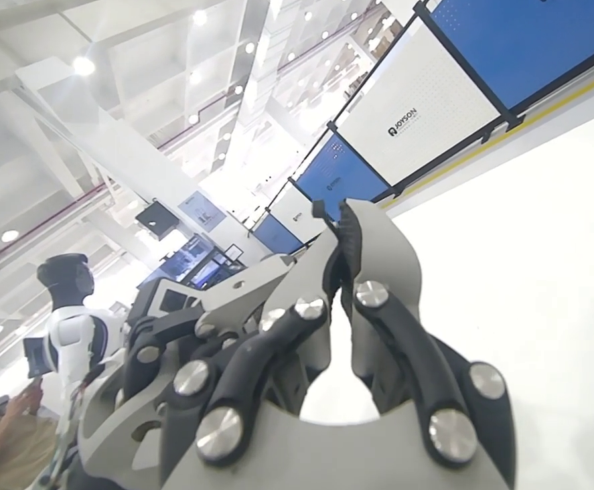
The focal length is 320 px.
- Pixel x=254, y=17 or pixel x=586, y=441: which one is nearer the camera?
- Pixel x=586, y=441.
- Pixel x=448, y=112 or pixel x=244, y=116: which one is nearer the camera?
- Pixel x=448, y=112.
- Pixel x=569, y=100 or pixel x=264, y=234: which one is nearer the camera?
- Pixel x=569, y=100.
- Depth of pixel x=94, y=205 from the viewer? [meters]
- 7.50m.
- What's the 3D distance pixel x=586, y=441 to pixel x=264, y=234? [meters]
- 5.50m.
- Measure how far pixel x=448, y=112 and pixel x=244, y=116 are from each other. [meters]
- 6.65m.
